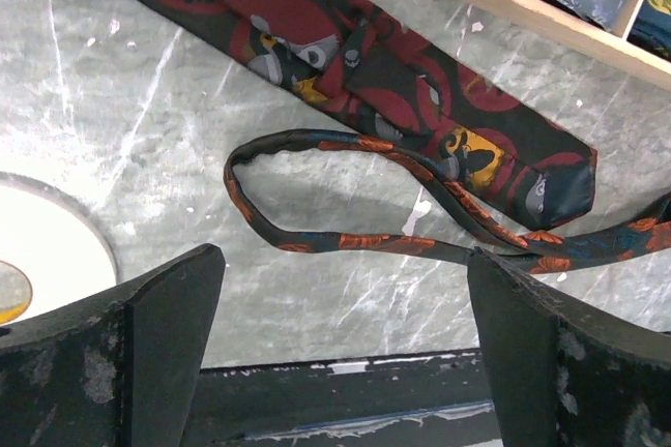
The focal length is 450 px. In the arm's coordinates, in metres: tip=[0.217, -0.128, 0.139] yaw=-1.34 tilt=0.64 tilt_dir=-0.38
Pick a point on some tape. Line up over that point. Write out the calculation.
Tape: pixel (19, 260)
Spot straight below the gripper: (265, 154)
Offset right in the image: about -0.131 m
Offset up in the image: about -0.043 m
Image right, in the arm's axes = (cos(yaw), sin(yaw)) = (cos(-1.34), sin(-1.34)) = (0.229, -0.973)
Image up, in the arm's axes = (-sin(yaw), cos(yaw)) = (0.973, 0.229)
Move = offset right * image right + offset up * image up = -0.131 * (0.229, -0.973) + (-0.043) * (0.973, 0.229) = (-0.072, 0.118) m
Target = tip + move = (0.217, -0.128) + (-0.072, 0.118) = (0.145, -0.010) m
Length of the move = sqrt((-0.072)^2 + 0.118^2) = 0.138 m
Lined up before the move (within 0.02 m)? 0.138 >= 0.02, so no
